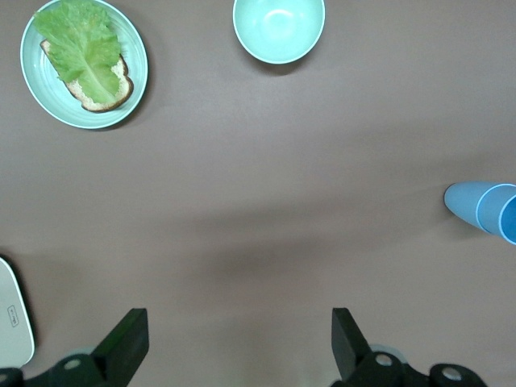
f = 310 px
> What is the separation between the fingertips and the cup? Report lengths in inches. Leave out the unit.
17.5
